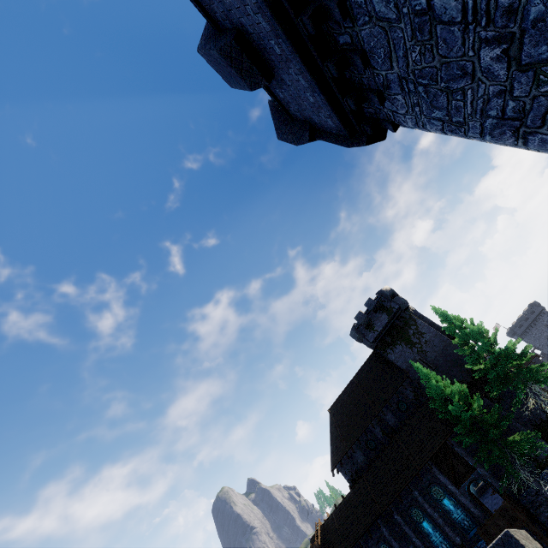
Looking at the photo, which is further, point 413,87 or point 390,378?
point 390,378

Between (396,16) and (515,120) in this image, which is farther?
(515,120)

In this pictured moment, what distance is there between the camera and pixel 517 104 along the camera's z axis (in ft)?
14.1

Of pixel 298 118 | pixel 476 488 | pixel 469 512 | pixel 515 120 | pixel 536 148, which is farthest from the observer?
pixel 476 488

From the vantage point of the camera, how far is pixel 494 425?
2172 centimetres

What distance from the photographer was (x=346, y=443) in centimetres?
3381

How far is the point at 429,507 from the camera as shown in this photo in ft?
82.2

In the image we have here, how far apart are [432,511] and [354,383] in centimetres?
1474

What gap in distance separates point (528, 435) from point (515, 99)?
86.0ft

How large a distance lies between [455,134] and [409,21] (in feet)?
8.83

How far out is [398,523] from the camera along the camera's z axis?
86.8 feet

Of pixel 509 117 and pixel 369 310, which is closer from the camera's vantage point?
pixel 509 117

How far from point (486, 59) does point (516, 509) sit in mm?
30649

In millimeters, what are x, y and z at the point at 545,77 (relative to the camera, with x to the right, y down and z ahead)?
(3670, -2653, 3699)

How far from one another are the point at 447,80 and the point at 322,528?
42528 millimetres

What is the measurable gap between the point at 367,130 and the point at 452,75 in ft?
9.12

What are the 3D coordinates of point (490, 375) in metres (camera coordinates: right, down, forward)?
(17.48, 8.20, 22.16)

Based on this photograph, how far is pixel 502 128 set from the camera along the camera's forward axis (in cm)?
492

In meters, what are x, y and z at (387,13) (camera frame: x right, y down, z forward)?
(1.75, -4.01, 4.21)

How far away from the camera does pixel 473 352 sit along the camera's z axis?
24094mm

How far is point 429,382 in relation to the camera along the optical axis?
80.8 feet

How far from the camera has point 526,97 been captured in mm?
4113

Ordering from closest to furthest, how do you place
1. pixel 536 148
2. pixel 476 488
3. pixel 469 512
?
pixel 536 148 < pixel 469 512 < pixel 476 488
